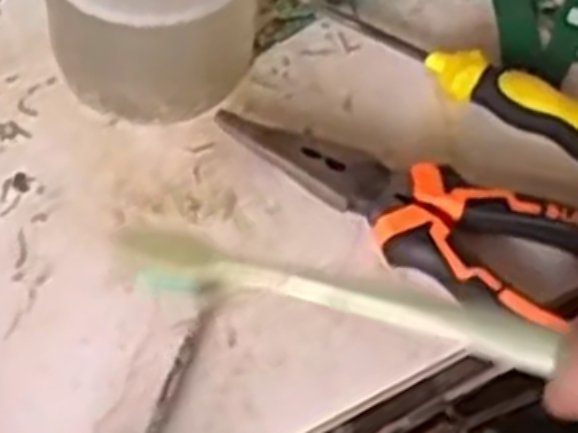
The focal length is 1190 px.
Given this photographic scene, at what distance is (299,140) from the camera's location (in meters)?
0.413

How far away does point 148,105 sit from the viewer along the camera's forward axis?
401mm

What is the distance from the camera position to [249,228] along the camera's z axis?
404 millimetres

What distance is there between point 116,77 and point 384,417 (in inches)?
5.61

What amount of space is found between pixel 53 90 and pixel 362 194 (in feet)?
0.387

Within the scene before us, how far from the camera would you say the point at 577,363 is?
31.9cm

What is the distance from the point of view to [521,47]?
444 millimetres

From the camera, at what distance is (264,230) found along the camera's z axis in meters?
0.403

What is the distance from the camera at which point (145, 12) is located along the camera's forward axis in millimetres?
368

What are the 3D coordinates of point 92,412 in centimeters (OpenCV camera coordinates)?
(-5.9, 6.0, 35.6)

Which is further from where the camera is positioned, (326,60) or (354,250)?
(326,60)

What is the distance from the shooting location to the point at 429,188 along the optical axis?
1.312 ft

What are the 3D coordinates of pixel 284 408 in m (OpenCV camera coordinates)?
(-0.002, 0.059, 0.370)

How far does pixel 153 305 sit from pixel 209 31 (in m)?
0.094

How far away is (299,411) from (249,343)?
2.6 cm

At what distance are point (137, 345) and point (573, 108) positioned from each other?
170 mm

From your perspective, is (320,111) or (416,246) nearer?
(416,246)

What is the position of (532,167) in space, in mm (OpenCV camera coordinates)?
(83, -17, 421)

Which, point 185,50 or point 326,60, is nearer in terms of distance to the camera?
point 185,50

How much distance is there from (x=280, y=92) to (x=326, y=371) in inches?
4.45

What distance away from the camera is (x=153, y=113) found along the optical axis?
0.403m
